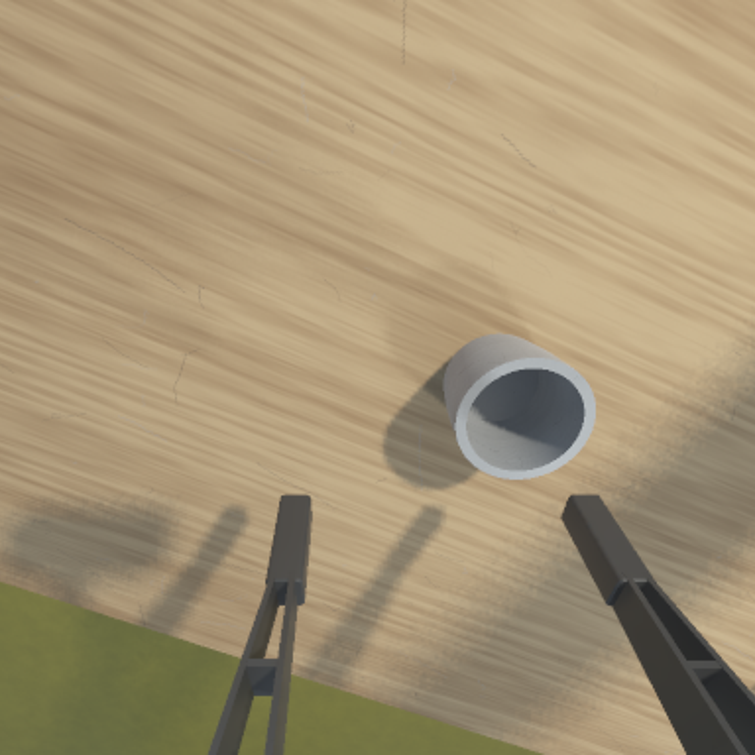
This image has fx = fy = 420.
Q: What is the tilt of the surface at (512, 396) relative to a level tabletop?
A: 0 degrees
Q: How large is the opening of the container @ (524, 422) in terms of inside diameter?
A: 4.1 cm
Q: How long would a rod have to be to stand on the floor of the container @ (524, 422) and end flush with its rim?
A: 3.5 cm
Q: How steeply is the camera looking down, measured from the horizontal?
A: 68 degrees
